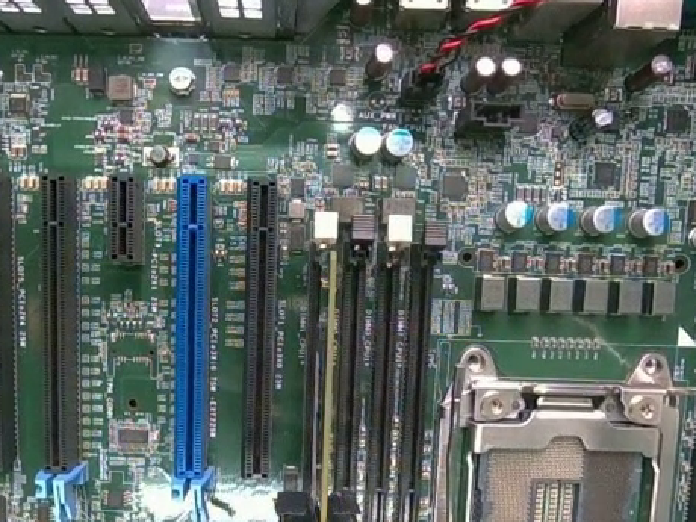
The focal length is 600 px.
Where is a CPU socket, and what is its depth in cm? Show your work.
Position in the image: (560, 487)
Edge pixels: (438, 476), (675, 487)
Span in the image = √((675 − 438)² + (487 − 476)²) = 237 px
Physical span ≈ 7.7 cm
Depth = focal length × physical span / span in the image = 600 × 7.7 / 237 = 19.5 cm
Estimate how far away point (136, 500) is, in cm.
19.4
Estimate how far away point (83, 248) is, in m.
0.186
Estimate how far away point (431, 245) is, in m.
0.167
